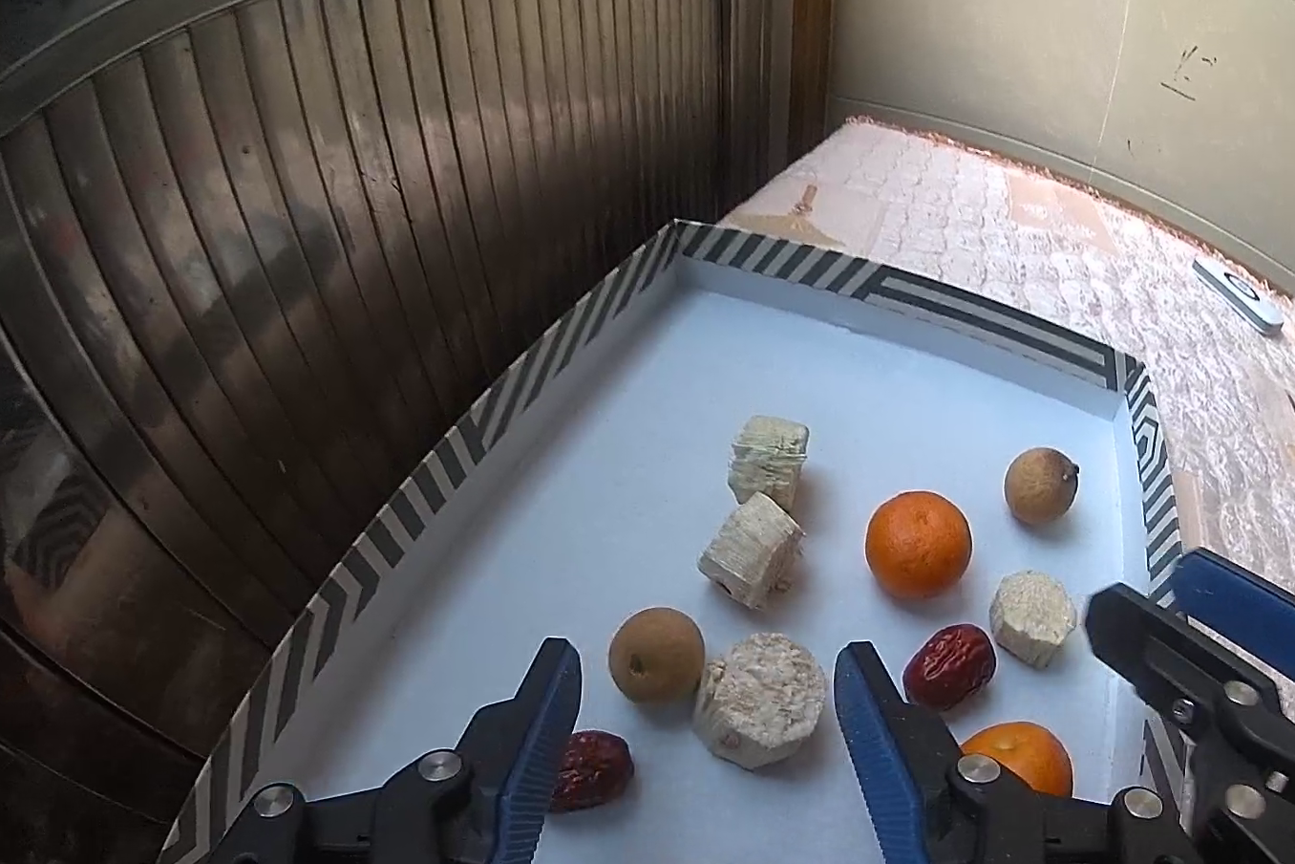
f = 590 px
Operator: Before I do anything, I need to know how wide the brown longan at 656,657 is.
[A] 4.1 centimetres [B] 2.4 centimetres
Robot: [B] 2.4 centimetres
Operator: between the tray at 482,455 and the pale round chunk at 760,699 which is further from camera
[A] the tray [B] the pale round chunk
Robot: [A] the tray
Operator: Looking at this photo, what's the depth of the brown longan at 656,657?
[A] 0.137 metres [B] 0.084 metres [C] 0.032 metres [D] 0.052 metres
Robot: [A] 0.137 metres
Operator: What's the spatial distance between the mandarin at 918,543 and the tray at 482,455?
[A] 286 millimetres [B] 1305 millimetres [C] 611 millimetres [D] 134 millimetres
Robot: [D] 134 millimetres
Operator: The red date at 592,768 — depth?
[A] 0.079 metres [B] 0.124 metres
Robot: [B] 0.124 metres
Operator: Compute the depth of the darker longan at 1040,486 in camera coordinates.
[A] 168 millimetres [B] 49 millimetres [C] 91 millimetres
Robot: [A] 168 millimetres
